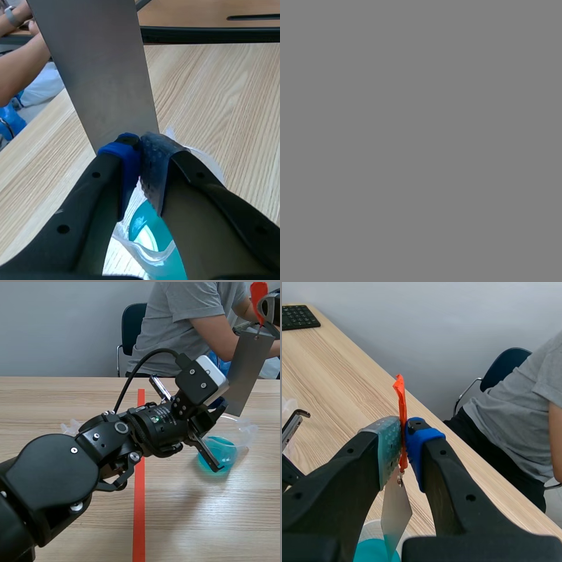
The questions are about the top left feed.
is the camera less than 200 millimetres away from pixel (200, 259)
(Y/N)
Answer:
Y
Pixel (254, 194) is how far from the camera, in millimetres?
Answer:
280
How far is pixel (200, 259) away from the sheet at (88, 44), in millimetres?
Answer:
91
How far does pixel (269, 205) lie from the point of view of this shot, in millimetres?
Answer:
268
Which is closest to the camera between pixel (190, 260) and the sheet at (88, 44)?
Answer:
pixel (190, 260)
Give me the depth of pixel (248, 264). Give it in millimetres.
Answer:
65
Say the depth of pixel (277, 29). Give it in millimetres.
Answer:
485
